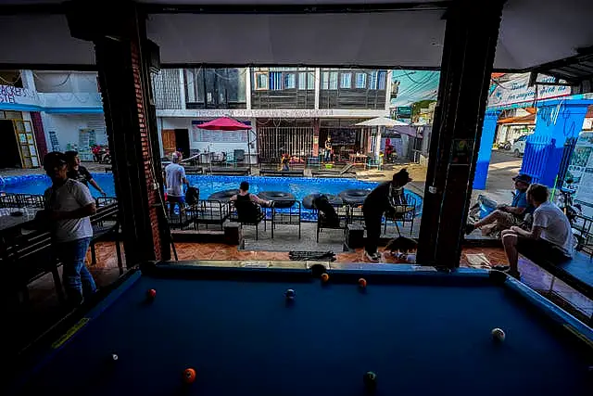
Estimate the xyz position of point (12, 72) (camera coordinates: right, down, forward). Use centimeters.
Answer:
(-1364, -601, 1405)

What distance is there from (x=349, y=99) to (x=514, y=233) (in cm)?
1312

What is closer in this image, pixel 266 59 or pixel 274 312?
pixel 274 312

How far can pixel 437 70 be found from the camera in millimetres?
5512

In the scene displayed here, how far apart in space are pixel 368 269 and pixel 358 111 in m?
14.2

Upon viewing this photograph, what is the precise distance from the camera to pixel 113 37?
3408 mm

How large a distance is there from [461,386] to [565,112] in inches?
396

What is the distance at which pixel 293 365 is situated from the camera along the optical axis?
1.49 m

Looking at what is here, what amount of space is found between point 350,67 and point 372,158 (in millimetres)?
11238

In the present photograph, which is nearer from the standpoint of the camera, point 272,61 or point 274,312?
point 274,312

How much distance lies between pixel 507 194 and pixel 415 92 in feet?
17.2

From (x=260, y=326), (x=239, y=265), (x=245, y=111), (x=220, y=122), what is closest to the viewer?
(x=260, y=326)

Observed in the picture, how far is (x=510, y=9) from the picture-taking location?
11.3 ft

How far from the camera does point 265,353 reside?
156cm

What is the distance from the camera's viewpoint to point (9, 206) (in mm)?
7137

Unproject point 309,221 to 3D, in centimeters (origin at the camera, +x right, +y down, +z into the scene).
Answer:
(34, 59, 750)

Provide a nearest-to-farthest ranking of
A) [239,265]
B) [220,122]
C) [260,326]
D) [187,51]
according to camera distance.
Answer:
1. [260,326]
2. [239,265]
3. [187,51]
4. [220,122]

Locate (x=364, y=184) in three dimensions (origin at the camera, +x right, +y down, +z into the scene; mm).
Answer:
(2950, -602, 12680)

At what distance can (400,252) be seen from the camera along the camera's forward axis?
17.2 feet

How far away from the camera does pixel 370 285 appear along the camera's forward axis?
7.61ft

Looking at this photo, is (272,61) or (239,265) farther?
(272,61)

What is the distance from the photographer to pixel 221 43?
470 centimetres

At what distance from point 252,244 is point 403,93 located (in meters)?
11.7
